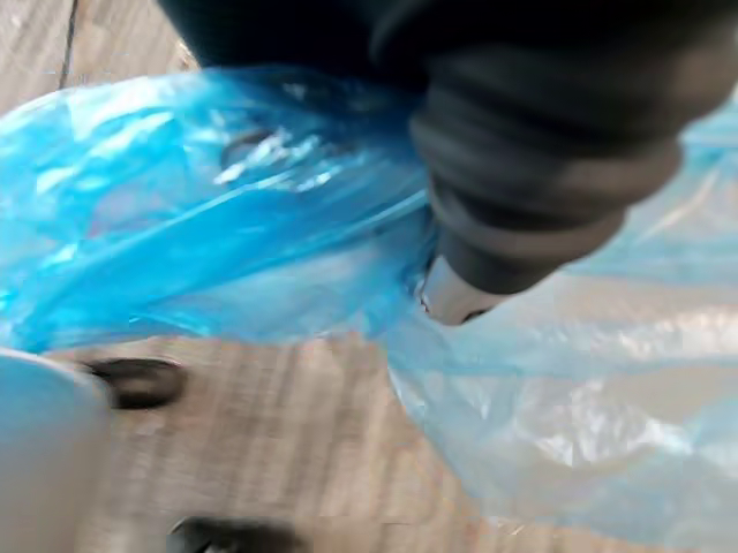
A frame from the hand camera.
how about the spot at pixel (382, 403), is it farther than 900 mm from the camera No.
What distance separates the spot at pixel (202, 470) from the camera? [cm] Its depth is about 50.3 cm.
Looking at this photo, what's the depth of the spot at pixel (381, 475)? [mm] Estimated at 588 mm.
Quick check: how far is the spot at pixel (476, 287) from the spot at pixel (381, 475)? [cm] Somewhere around 59.1 cm.
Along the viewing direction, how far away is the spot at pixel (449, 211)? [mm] It's 72 mm away.
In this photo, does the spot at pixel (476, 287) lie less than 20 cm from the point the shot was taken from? Yes.
